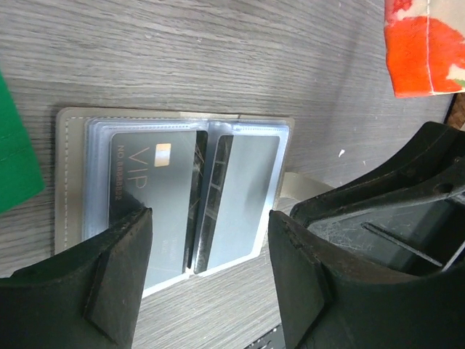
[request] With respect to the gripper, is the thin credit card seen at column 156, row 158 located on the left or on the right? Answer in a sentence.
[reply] With the gripper as reference, the thin credit card seen at column 156, row 158 sits to the left.
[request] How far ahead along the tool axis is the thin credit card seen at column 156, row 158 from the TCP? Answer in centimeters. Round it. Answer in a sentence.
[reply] To be level with the thin credit card seen at column 156, row 158, the gripper must still advance 2 cm.
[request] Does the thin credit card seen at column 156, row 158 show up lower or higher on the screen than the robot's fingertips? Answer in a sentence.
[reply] In the frame, the thin credit card seen at column 156, row 158 appears higher than the robot's fingertips.
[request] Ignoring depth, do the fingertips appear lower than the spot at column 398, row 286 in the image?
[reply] No.
